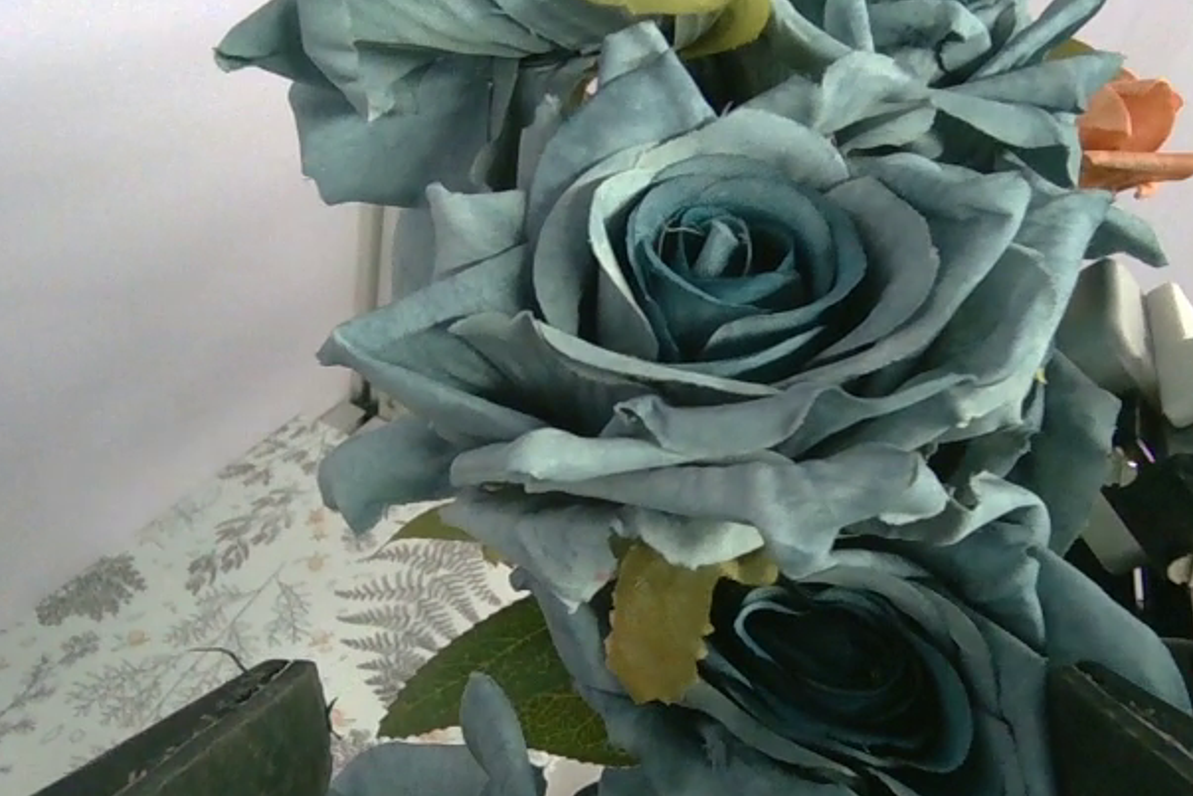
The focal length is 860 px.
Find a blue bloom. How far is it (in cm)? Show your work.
Position in the image: (736, 315)
Edge pixels: (604, 582), (776, 113)
Size in pixels = sqrt((776 - 604)^2 + (582 - 113)^2) = 500 px
Actual size: about 5.4 cm
Distance = focal length * actual size / size in pixels = 860 * 5.4 / 500 = 9.3 cm
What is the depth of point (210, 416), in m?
0.566
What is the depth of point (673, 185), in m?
0.090
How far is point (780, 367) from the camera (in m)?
0.084
